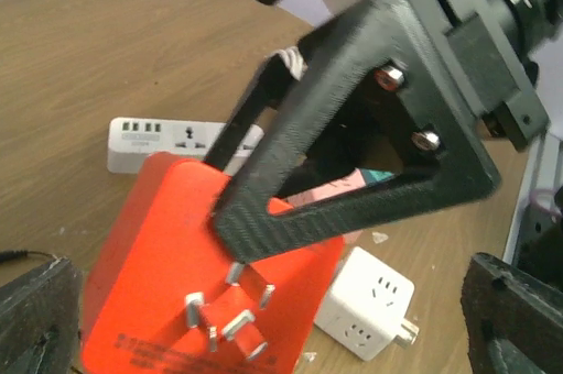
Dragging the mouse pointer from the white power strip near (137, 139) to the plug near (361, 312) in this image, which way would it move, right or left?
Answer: right
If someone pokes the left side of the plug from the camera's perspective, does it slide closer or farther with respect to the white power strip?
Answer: farther
